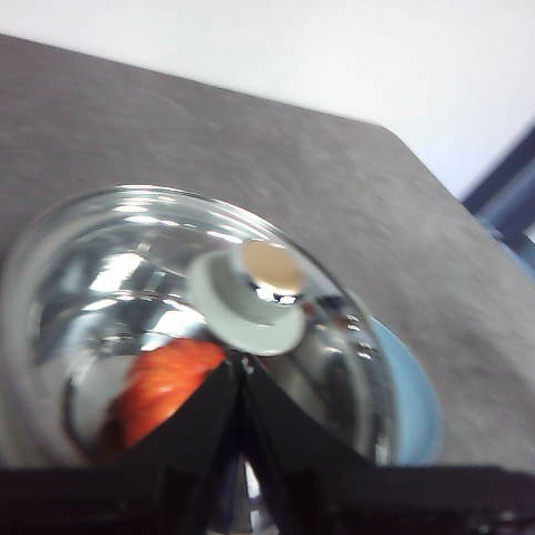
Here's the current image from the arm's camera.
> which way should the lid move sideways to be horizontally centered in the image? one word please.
right
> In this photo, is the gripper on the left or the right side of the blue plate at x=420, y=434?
left
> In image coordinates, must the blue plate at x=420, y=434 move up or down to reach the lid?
up
